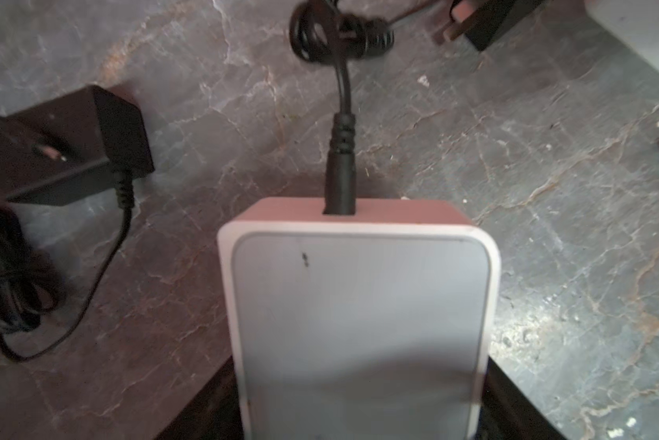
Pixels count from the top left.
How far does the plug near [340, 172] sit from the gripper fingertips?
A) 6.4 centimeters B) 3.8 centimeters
A)
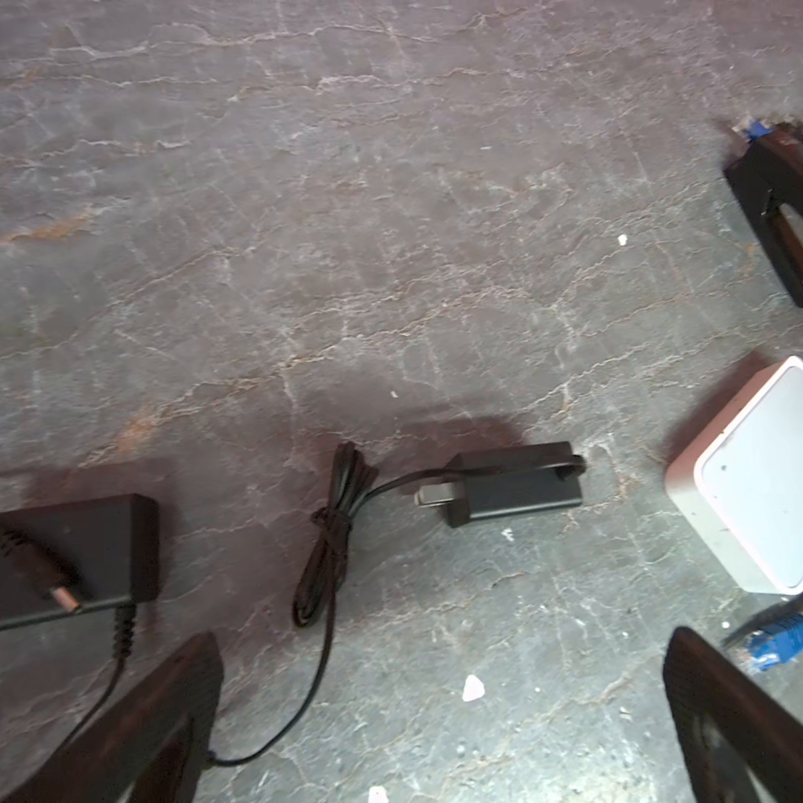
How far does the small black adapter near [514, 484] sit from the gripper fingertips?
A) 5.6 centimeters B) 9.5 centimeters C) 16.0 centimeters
B)
